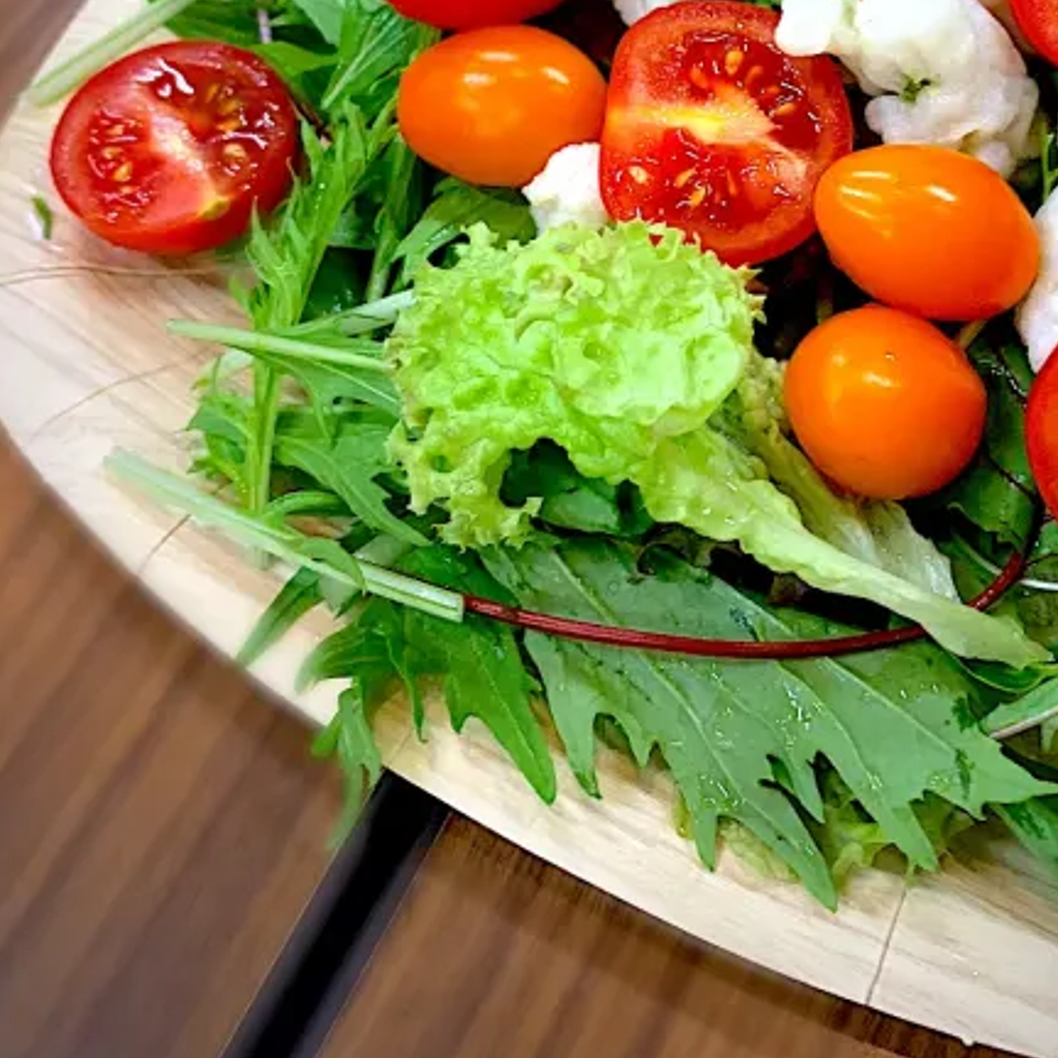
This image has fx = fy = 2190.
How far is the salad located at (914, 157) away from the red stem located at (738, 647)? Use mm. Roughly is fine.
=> 54mm.
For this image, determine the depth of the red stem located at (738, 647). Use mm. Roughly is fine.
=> 221mm.
